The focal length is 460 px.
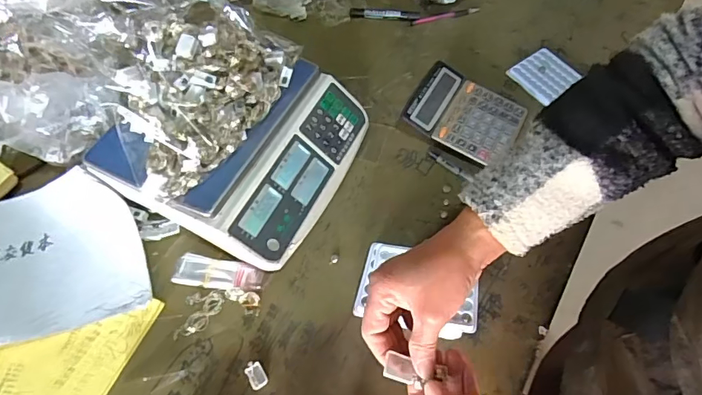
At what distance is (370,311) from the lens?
36.9cm

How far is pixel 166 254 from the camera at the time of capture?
2.082 feet

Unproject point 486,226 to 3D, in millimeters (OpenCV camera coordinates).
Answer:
(104, 22, 348)

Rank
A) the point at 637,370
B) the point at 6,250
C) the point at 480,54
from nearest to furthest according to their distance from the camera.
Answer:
the point at 637,370, the point at 6,250, the point at 480,54

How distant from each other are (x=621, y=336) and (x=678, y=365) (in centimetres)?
9.8

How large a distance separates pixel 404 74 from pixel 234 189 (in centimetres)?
36.3

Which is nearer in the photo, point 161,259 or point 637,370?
point 637,370

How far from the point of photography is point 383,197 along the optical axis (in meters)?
0.66

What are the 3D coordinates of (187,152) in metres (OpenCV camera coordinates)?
(-0.185, -0.052, 0.532)

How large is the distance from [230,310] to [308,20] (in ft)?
1.75

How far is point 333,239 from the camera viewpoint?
0.63 meters

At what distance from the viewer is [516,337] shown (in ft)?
1.83

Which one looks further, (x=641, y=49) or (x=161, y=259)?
(x=161, y=259)

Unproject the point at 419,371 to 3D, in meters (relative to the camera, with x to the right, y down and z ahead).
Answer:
(0.055, 0.138, 0.365)

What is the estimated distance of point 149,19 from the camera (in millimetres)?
554

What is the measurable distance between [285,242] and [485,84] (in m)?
0.42

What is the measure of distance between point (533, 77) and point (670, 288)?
1.666 ft

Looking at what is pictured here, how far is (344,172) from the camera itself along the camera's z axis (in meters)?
0.66

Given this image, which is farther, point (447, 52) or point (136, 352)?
point (447, 52)

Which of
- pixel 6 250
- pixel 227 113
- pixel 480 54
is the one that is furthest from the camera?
pixel 480 54

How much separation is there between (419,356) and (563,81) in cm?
57.0

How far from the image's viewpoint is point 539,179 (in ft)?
1.11

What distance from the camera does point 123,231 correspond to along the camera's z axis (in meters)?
0.63
